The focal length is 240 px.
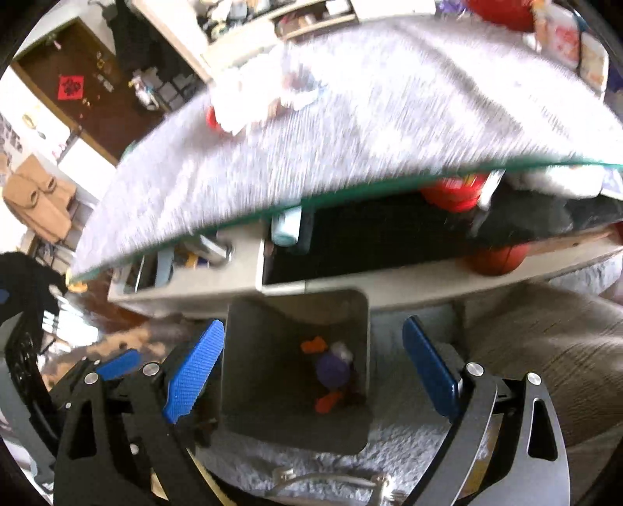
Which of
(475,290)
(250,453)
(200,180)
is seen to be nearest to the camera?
(200,180)

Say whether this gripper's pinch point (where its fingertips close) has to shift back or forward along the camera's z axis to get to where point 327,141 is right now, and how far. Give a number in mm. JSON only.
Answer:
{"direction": "forward", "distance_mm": 20}

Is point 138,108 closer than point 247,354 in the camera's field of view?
No

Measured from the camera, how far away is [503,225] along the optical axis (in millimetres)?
237

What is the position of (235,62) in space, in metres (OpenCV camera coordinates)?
(-0.487, -1.256, 1.120)

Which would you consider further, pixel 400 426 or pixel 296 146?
pixel 400 426

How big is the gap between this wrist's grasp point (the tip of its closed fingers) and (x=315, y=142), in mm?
118

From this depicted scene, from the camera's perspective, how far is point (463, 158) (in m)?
0.10

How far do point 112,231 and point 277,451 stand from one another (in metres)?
0.54

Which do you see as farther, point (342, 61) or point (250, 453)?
point (250, 453)

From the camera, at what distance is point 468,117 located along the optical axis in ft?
0.37

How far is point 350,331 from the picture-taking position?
1.409 feet

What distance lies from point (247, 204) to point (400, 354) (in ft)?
1.31

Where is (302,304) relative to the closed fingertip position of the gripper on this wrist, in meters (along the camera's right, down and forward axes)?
(-0.011, 0.022, 0.154)

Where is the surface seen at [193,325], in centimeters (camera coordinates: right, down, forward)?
(-25.9, 15.4, 46.9)

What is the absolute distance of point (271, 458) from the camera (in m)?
0.40

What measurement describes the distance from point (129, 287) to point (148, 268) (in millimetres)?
103

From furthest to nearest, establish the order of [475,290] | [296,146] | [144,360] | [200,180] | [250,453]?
[250,453] > [475,290] > [144,360] > [200,180] > [296,146]

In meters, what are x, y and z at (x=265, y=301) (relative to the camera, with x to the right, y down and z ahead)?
(-0.059, 0.059, 0.305)

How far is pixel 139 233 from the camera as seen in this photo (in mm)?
214

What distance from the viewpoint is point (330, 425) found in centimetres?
21.2

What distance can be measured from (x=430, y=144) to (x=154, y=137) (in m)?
0.55

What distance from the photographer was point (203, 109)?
0.32 meters

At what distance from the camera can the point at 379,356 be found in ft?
1.40

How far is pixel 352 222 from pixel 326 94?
17.9 cm

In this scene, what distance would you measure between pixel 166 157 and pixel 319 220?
253 millimetres

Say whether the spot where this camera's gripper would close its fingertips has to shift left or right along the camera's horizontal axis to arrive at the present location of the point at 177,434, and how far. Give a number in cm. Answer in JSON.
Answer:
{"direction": "left", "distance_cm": 3.9}
